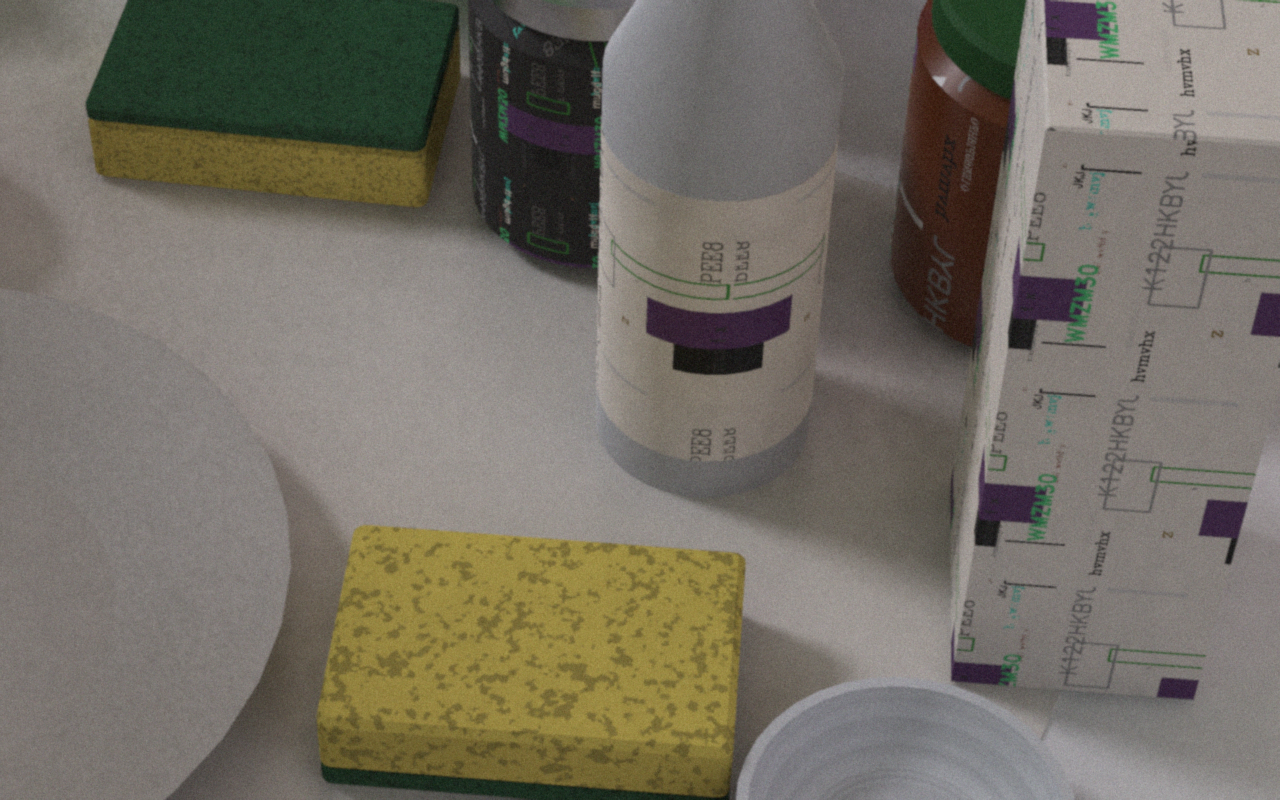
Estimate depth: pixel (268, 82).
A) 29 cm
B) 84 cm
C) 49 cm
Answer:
B
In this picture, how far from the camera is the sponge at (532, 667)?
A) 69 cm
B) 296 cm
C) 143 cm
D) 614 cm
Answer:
A
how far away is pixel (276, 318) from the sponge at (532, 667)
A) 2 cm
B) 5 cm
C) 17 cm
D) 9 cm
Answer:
C
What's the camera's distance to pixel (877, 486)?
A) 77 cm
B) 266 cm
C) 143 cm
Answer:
A
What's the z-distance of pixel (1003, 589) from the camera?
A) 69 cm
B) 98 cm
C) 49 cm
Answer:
A
